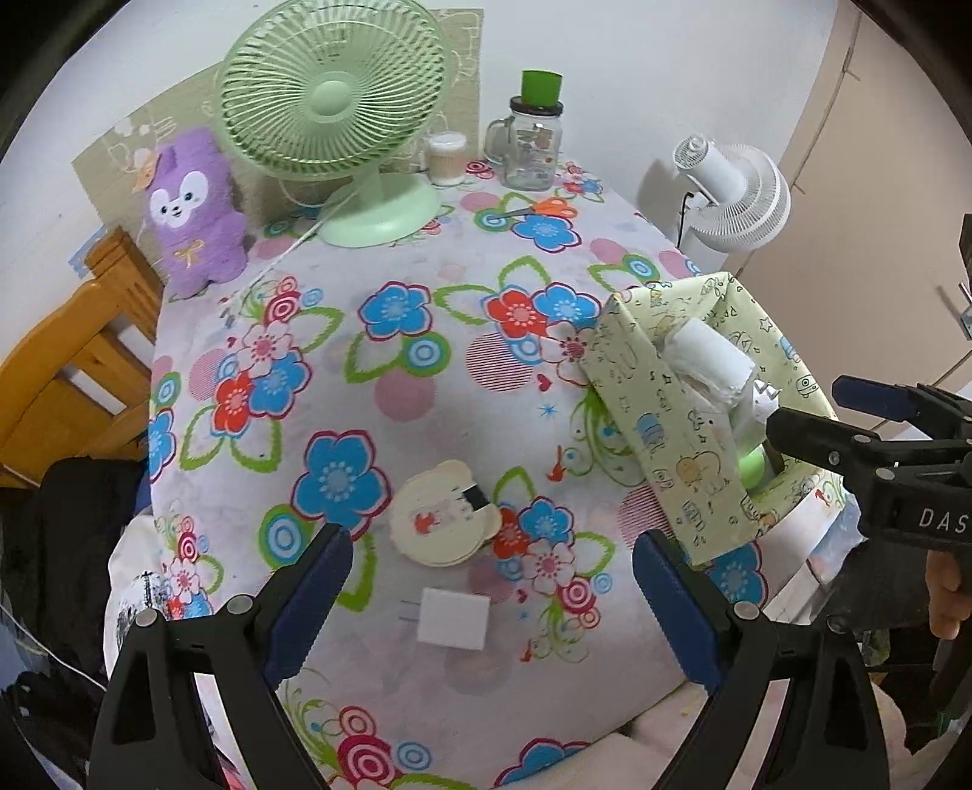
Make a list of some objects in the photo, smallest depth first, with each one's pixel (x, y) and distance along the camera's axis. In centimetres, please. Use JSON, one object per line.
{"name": "patterned fabric storage box", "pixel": [700, 490], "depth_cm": 22.0}
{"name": "glass mason jar mug", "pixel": [522, 147], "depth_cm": 40.1}
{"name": "orange scissors", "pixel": [554, 206], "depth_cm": 45.0}
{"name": "white fan", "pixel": [745, 203], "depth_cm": 54.3}

